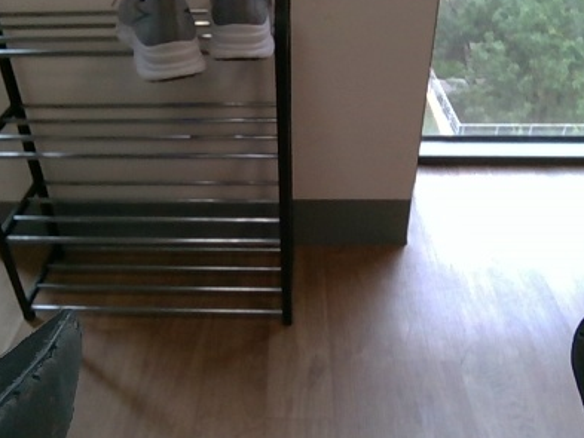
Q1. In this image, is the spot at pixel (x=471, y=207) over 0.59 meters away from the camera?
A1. Yes

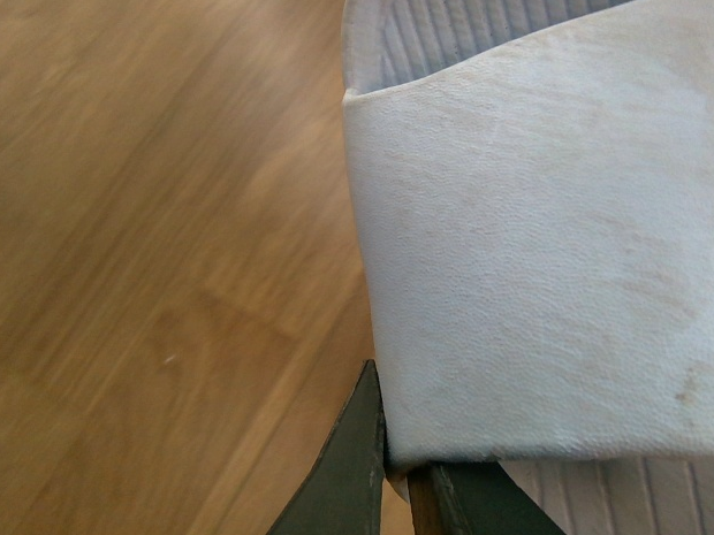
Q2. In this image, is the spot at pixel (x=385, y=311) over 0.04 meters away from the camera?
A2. Yes

